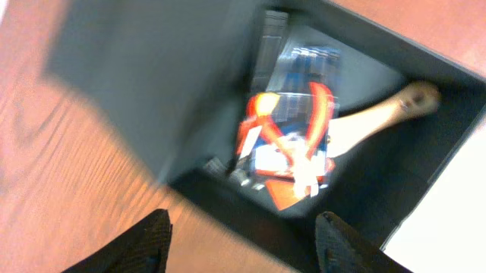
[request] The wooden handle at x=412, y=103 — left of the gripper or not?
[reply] No
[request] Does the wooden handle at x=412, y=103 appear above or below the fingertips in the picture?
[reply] Above
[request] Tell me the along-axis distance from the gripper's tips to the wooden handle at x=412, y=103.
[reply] 14.4 cm
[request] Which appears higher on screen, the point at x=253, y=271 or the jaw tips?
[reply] The jaw tips
